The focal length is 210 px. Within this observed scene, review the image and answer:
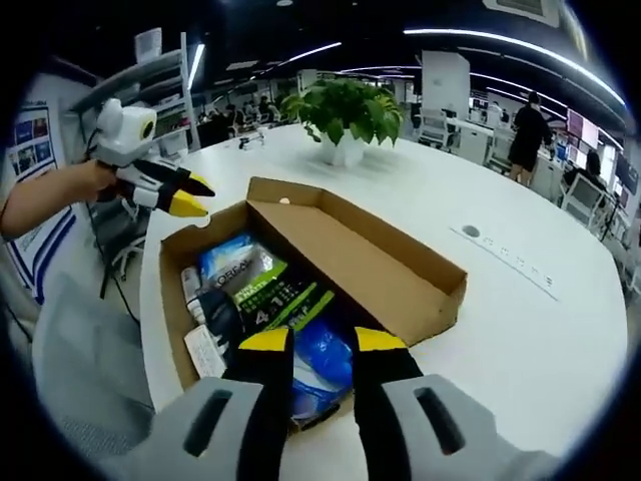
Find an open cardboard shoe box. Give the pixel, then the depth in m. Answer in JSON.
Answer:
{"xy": [391, 262], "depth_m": 0.279}

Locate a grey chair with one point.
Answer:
(85, 370)

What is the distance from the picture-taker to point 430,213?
0.411m

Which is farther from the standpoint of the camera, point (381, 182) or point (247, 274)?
point (381, 182)

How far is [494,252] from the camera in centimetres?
30.0

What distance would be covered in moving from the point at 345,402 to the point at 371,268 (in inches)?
5.99

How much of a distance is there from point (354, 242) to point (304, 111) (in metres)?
0.460

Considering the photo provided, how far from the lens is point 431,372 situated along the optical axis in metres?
0.172

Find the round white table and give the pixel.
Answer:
(541, 331)

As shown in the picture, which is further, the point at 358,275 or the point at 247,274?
the point at 247,274

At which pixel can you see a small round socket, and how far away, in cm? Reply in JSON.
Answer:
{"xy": [471, 232], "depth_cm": 35.0}

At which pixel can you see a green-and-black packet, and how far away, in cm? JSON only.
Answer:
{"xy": [273, 294], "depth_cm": 20.7}

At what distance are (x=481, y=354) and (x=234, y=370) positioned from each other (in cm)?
26.5

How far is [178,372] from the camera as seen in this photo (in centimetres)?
11.0

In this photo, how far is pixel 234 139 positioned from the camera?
1.375 metres

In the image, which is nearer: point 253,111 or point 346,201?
point 346,201

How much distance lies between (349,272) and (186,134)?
237.8cm

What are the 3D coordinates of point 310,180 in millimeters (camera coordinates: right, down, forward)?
(-28, -156, 574)

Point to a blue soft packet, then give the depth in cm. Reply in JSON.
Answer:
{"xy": [324, 362], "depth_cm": 16.0}

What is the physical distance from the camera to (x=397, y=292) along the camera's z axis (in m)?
0.201

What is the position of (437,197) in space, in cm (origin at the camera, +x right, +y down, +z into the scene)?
(29.0, -9.8, 46.6)

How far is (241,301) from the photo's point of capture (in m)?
0.208

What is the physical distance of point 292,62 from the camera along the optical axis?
190.63 inches
